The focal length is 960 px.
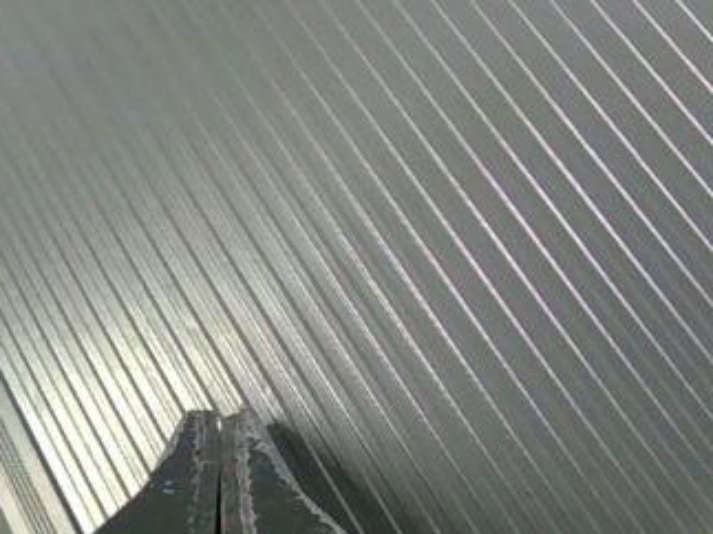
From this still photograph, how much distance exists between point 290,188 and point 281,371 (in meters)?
0.031

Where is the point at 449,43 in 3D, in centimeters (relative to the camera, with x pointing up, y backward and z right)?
(3.7, -16.4, 1.5)

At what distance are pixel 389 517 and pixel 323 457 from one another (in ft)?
0.044

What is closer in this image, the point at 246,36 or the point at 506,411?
the point at 506,411

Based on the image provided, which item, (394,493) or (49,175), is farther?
(49,175)

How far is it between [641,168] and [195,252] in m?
0.072

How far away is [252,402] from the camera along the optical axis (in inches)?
5.98

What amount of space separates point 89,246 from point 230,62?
0.041 metres

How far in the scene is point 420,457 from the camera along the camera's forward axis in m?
0.147

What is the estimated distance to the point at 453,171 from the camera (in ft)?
0.519

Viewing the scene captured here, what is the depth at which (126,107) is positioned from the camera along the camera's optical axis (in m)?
0.170

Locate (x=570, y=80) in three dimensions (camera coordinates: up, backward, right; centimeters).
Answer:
(2.9, -16.0, 3.3)

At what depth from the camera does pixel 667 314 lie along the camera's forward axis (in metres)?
0.148

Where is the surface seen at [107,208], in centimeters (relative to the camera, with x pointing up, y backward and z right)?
(1.0, -16.5, -4.4)

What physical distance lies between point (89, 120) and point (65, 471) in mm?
63

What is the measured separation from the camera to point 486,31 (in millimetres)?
164

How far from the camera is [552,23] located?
0.533 ft

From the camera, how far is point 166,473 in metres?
0.111

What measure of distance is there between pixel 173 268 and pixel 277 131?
0.096 feet

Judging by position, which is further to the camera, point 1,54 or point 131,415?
point 1,54

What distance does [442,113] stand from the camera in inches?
6.34
